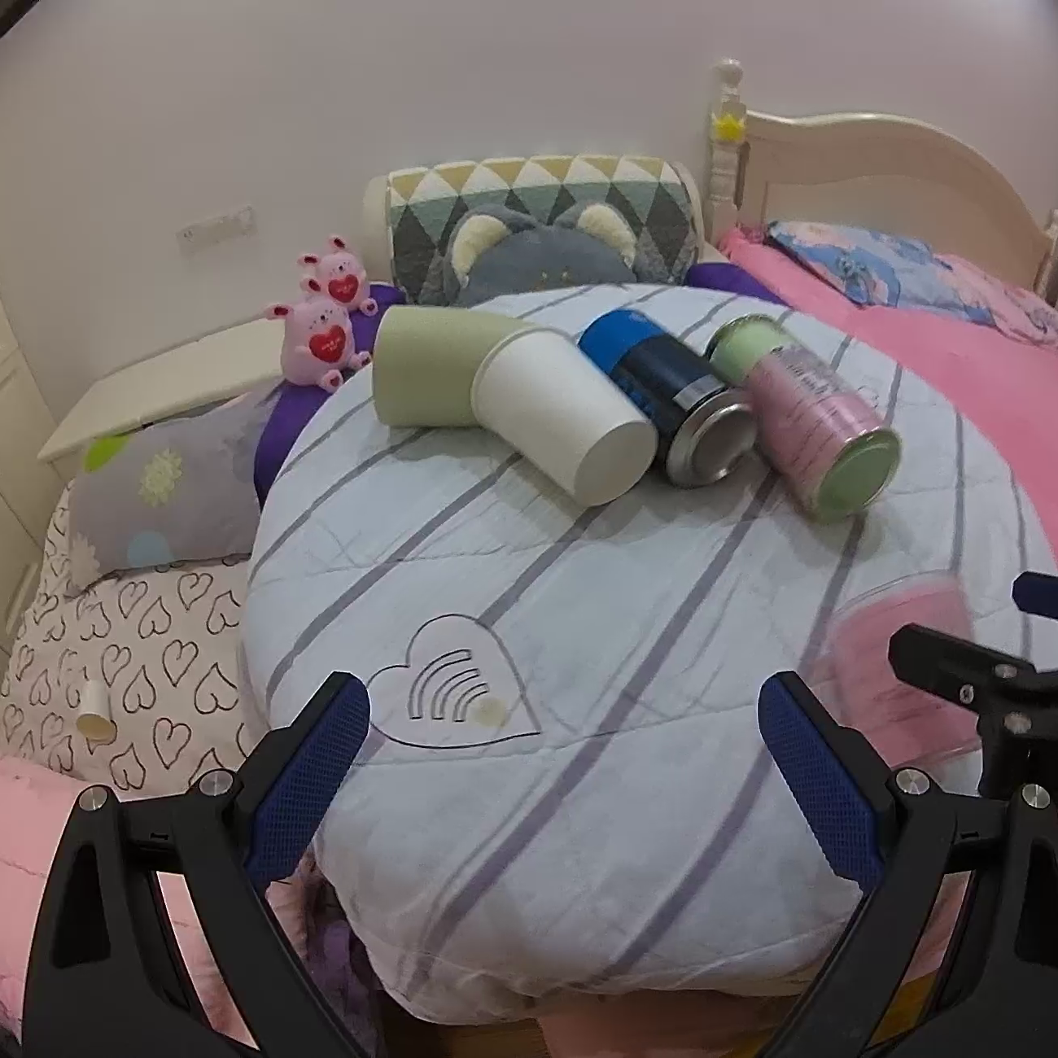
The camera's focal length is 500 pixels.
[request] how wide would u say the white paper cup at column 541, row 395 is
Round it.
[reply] about 6 centimetres
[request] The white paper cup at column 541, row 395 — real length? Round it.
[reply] about 10 centimetres
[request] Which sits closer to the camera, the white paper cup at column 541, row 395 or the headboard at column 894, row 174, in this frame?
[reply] the white paper cup
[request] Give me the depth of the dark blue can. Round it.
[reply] about 23 centimetres
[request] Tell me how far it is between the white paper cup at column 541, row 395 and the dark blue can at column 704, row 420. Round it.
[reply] about 8 centimetres
